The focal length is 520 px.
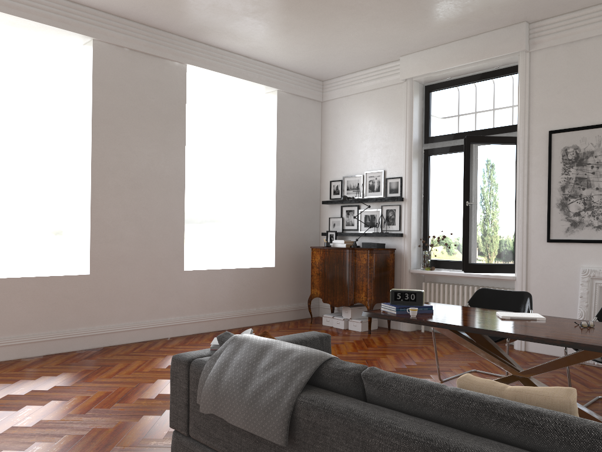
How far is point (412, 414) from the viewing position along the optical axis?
2.14 meters

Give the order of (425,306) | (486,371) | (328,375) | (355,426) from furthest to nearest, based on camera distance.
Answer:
(486,371) → (425,306) → (328,375) → (355,426)

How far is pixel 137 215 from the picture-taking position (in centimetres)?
657

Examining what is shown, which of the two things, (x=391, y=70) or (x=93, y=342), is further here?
(x=391, y=70)

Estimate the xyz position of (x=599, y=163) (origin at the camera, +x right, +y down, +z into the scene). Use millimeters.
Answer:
(3325, -818, 5808)

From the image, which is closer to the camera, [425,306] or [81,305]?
[425,306]

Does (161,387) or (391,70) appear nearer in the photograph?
(161,387)

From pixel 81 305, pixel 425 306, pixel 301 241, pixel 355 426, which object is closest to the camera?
pixel 355 426

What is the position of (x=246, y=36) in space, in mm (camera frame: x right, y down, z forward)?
(-726, -2656, 6888)

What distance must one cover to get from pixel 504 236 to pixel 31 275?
5720 mm

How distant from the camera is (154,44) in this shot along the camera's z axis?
6.65 meters

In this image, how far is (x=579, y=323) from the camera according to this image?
383 cm

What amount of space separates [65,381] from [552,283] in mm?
5380

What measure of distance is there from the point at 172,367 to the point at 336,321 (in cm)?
489

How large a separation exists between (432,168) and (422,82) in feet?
4.19

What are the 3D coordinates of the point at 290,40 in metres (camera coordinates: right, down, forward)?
(-0.15, -2.65, 7.03)

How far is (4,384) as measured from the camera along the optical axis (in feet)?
15.4

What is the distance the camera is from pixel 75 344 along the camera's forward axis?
19.8ft

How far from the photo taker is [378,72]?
796 cm

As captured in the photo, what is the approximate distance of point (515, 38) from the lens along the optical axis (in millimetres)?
6365

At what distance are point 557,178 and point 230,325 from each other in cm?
472

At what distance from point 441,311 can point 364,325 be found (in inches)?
128

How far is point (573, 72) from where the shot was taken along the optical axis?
6021 mm
